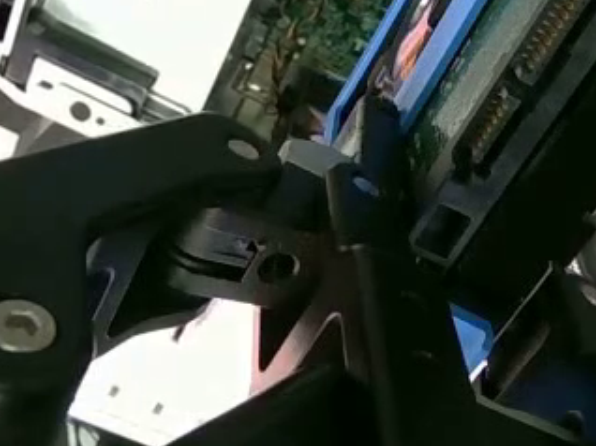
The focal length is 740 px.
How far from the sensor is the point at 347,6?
0.441 m

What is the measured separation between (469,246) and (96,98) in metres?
0.235

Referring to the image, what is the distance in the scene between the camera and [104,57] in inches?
12.96

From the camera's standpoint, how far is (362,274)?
0.307ft

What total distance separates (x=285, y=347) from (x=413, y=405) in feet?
0.112

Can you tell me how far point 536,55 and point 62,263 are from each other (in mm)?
76

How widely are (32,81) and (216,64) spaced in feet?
0.250

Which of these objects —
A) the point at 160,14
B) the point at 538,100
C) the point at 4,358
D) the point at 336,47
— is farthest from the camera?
the point at 336,47

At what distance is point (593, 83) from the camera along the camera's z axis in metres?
0.110

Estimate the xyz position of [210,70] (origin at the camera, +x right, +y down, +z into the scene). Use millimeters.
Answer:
(-37, -66, 326)

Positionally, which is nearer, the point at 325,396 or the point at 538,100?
the point at 325,396

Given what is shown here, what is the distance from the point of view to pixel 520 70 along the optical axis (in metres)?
0.115

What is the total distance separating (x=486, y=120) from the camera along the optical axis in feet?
0.391

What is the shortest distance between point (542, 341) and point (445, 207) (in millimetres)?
27

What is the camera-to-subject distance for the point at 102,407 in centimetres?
66.7

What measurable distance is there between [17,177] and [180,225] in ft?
0.077

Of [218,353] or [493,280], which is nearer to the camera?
[493,280]

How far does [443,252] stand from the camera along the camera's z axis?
4.99 inches

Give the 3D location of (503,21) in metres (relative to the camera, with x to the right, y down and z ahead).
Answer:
(0.036, -0.035, 0.127)

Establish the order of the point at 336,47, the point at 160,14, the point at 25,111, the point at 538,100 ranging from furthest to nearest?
the point at 25,111
the point at 336,47
the point at 160,14
the point at 538,100

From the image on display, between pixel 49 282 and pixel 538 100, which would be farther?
pixel 538 100

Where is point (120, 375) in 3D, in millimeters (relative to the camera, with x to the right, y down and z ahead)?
(-148, 129, 646)

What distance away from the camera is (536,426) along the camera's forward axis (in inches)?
3.55
